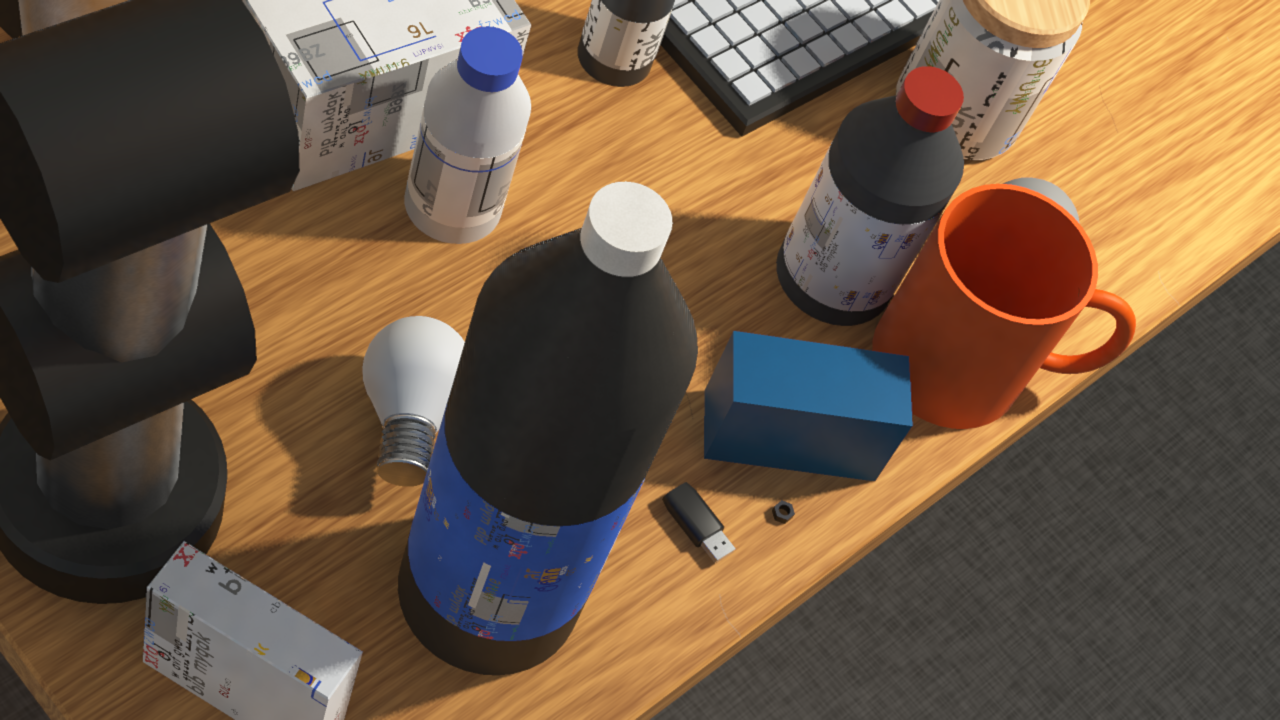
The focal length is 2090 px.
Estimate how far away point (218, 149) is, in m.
0.700
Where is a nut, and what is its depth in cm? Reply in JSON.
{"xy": [785, 507], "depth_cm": 105.3}
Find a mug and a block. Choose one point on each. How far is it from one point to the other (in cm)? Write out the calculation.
Mug: at (1012, 276), depth ≈ 111.2 cm
Block: at (806, 406), depth ≈ 102.0 cm
Offset in the image plane ≈ 13.5 cm
Depth offset = 111.2 - 102.0 = 9.2 cm
Straight-line distance = sqrt(offset in the image plane^2 + depth offset^2) = sqrt(13.5^2 + 9.2^2) = 16.3 cm
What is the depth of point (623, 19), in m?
1.127
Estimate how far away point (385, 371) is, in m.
0.995
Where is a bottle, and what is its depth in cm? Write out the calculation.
Location: (469, 139)
Edge pixels: (420, 122), (520, 147)
Size in the image = sqrt((520 - 420)^2 + (147 - 122)^2) = 103 px
Physical size ≈ 5.1 cm
Depth = focal length * physical size / size in the image = 2090 * 5.1 / 103 = 103.5 cm
